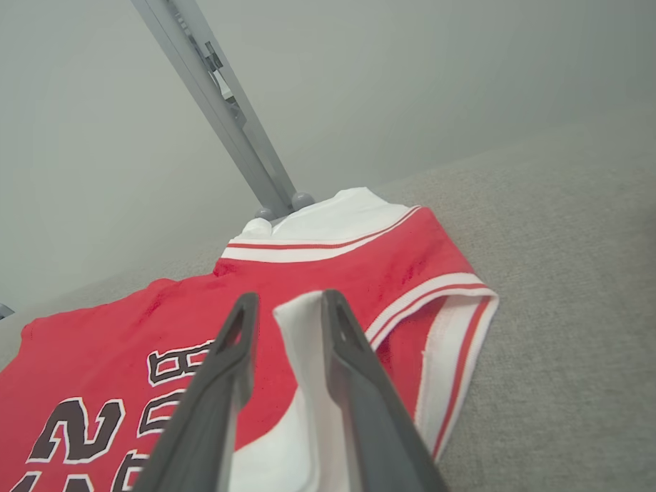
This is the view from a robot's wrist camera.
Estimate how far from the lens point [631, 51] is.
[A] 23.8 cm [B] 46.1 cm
[B]
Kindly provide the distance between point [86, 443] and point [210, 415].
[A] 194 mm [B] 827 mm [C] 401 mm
[A]
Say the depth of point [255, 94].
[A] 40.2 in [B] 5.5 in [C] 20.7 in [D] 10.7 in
[C]
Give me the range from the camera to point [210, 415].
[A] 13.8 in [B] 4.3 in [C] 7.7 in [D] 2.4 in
[D]
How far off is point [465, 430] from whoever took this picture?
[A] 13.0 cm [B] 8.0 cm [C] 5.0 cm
[A]
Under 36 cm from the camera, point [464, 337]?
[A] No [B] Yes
[B]
